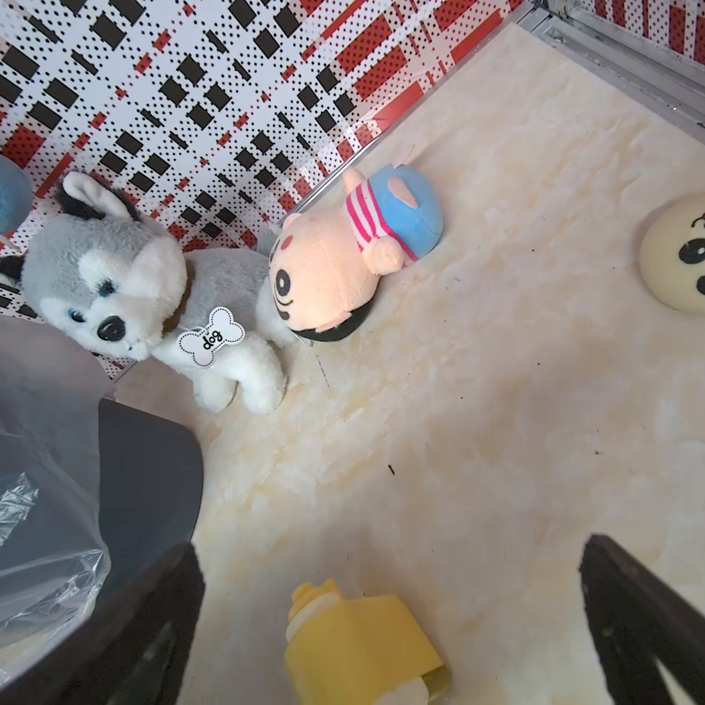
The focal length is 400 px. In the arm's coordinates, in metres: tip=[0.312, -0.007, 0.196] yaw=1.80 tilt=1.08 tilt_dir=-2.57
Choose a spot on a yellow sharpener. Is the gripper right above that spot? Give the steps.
Yellow sharpener: pixel (362, 641)
Going straight down, the gripper lands at: (557, 584)
Gap right in the image ≈ -0.092 m
Gap up in the image ≈ -0.027 m
Image right, in the arm's axes = (cos(yaw), sin(yaw)) = (cos(1.80), sin(1.80)) = (-0.227, 0.974)
Image up, in the arm's axes = (-sin(yaw), cos(yaw)) = (-0.974, -0.227)
Move = gap right × image right + gap up × image up = -0.092 × (-0.227, 0.974) + (-0.027) × (-0.974, -0.227) = (0.047, -0.083) m
Goal = tip + move = (0.312, -0.007) + (0.047, -0.083) = (0.359, -0.090) m
Distance to move = √(0.047² + (-0.083)²) = 0.095 m
Lined up (within 0.02 m)? 0.095 ≥ 0.02, so no
